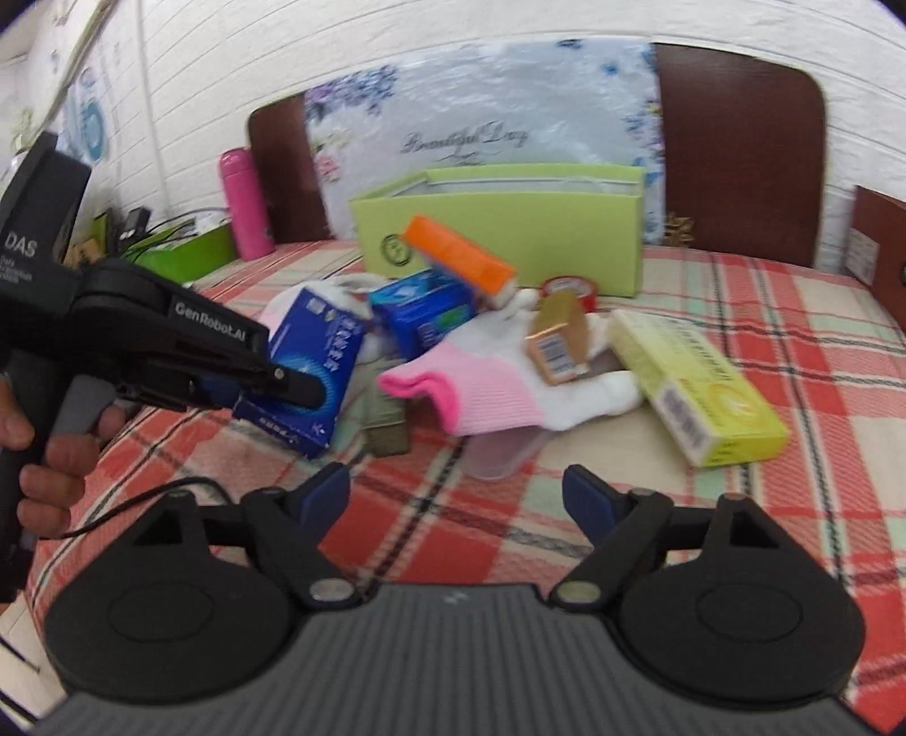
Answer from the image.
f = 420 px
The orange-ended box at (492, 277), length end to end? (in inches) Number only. 2.8
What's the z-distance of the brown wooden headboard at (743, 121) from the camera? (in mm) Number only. 319
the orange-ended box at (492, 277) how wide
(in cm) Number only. 2.1
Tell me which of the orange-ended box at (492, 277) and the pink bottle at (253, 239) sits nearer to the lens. orange-ended box
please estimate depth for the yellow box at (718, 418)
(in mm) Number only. 168
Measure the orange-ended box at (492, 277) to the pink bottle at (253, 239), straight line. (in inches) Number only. 22.1
